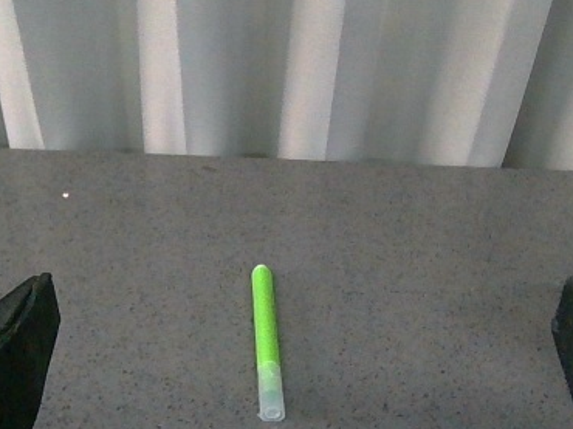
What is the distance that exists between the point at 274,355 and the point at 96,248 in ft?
0.62

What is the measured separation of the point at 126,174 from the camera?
628 mm

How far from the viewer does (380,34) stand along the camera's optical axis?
617 millimetres

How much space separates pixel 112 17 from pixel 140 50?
4.3cm

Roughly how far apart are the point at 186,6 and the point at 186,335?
29.8 cm

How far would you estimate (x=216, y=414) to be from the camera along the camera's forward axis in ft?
1.31

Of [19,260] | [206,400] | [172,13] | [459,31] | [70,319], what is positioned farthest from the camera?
[459,31]

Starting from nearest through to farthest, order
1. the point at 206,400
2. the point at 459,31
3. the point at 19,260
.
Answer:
1. the point at 206,400
2. the point at 19,260
3. the point at 459,31

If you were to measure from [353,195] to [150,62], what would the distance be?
0.24 m

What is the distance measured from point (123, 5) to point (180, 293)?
0.29 meters

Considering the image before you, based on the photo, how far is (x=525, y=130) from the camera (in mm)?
711

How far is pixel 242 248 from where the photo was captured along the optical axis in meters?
0.54

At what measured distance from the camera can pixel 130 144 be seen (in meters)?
0.69

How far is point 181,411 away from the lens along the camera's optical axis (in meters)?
0.40

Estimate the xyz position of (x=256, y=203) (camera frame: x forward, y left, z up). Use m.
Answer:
(0.603, 0.030, 0.011)

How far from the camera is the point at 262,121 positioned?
2.230ft

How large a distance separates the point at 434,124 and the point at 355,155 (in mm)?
91

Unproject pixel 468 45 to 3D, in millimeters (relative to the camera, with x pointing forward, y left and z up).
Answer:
(613, -179, 167)

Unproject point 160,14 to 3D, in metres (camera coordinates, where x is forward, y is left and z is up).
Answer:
(0.562, 0.118, 0.187)

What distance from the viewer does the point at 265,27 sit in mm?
617

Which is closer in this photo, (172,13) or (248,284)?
(248,284)

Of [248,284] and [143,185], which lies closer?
[248,284]
